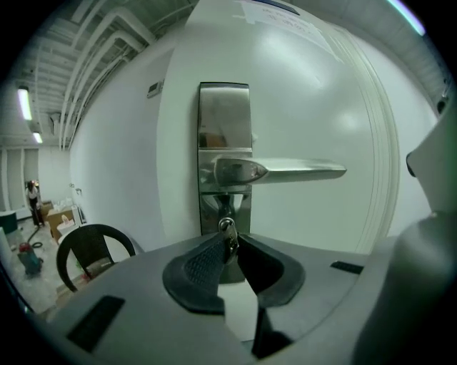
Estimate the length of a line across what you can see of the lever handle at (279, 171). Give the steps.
Real span: about 1.7 cm
Opposite edges: (279, 158), (279, 182)
Span in pixels = 182 - 158 = 24 px
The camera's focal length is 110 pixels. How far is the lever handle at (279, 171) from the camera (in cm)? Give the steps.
Depth = focal length * real span / span in pixels = 110 * 1.7 / 24 = 7.8 cm
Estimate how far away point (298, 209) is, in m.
0.149
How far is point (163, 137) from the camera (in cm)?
12.4
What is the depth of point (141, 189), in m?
0.142
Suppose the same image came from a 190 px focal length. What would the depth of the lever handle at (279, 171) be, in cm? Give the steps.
Depth = focal length * real span / span in pixels = 190 * 1.7 / 24 = 13.5 cm
